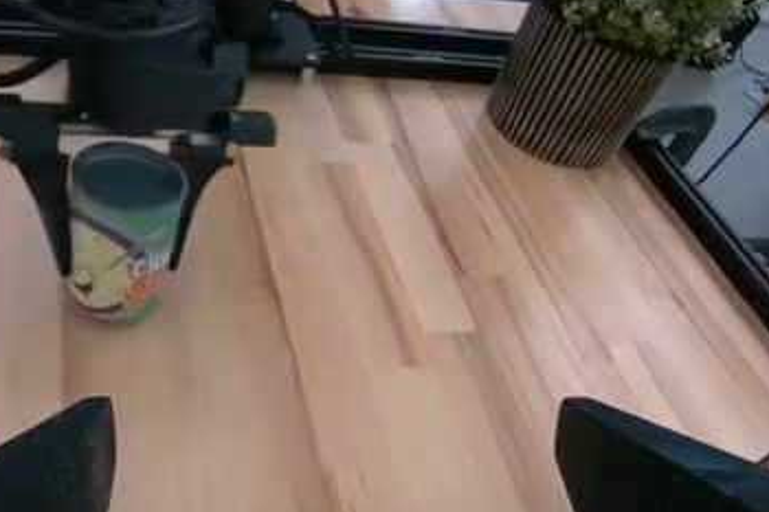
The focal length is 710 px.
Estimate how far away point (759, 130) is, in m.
2.67
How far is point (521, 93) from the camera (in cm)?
63.1
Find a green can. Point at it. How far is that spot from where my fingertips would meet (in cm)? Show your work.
Where the fingertips would meet: at (350, 423), depth ≈ 10.9 cm
Green can: at (126, 176), depth ≈ 39.6 cm
Forward = object depth - fingertip depth = 39.6 - 10.9 = 28.7 cm
Right of the fingertips ≈ -9.7 cm
Down from the fingertips ≈ -8.8 cm
Total distance = √(forward² + right² + down²) = √(28.7² + (-9.7)² + (-8.8)²) = 31.5 cm
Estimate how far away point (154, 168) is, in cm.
40.0
